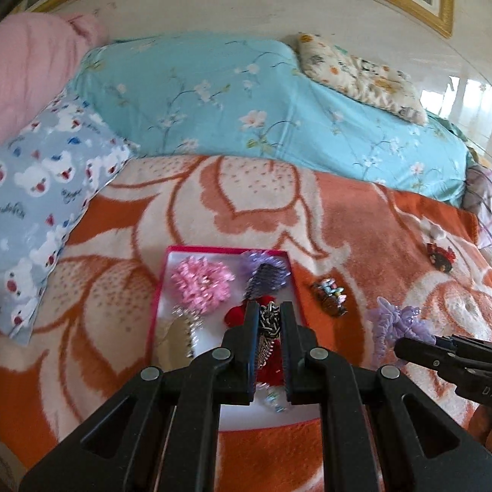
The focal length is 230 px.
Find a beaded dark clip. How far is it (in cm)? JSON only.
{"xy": [330, 297], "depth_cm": 38.7}
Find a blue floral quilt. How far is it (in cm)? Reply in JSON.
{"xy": [241, 94], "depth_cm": 47.2}
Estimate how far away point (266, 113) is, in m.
0.511
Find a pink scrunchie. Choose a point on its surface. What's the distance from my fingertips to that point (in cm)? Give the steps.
Where the fingertips would meet: pixel (267, 309), depth ≈ 13.1 cm
Pink scrunchie: pixel (201, 282), depth ≈ 32.7 cm
Forward = object depth - fingertip depth = 32.7 - 13.1 = 19.6 cm
Right of the fingertips ≈ -9.6 cm
Down from the fingertips ≈ 1.5 cm
Straight-line distance = √(forward² + right² + down²) = √(19.6² + (-9.6)² + 1.5²) = 21.9 cm
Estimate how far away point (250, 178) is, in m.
0.557
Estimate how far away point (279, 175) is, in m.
0.570
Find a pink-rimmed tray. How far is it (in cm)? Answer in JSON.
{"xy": [225, 249], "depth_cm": 39.5}
